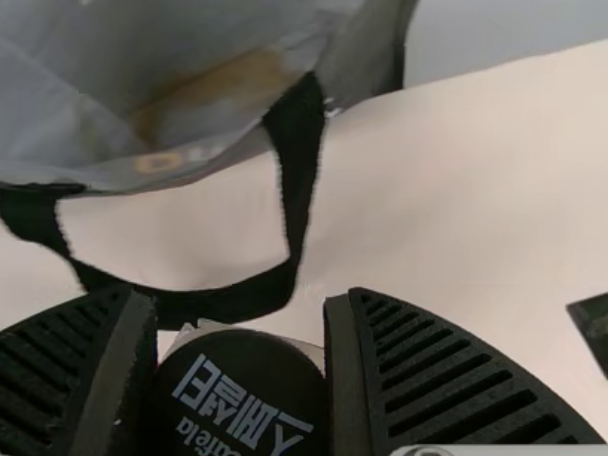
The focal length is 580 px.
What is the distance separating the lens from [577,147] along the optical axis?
0.43 m

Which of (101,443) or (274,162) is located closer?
(101,443)

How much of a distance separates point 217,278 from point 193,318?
0.07m

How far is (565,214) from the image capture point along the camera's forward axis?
39.9 cm

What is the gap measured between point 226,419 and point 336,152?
34.4 centimetres

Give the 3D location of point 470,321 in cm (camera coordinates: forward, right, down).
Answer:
(36.2, 10.3, 5.8)

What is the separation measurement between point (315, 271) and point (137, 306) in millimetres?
274

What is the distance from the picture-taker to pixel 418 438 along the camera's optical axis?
3.16 inches

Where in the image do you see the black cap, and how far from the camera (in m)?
[237, 424], 0.104 m

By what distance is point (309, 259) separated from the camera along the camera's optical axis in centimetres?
38.9

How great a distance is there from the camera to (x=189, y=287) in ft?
1.25

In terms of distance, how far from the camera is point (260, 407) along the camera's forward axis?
106 millimetres

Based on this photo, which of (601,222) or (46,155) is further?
(601,222)

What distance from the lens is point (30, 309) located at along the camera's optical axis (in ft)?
1.24

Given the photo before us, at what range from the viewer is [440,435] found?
0.268 ft

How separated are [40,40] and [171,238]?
17.1cm

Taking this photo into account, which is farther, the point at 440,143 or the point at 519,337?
the point at 440,143

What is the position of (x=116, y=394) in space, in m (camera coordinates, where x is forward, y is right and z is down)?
(0.090, -0.030, 0.027)
